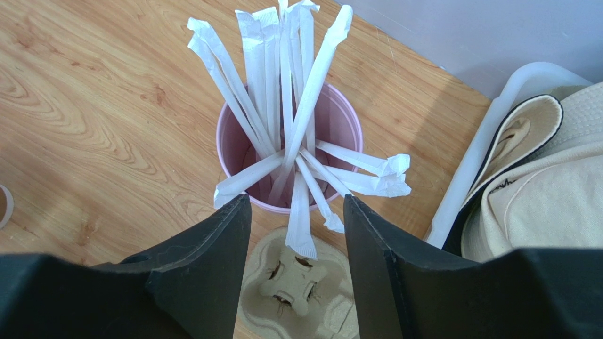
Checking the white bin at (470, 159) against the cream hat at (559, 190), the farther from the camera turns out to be the white bin.
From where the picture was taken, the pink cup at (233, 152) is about 25.2 centimeters away.
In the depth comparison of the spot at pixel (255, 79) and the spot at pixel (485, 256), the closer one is the spot at pixel (255, 79).
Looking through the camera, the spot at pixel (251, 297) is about 29.6 centimeters away.
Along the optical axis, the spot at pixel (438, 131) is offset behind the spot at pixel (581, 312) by 36.1 centimeters.
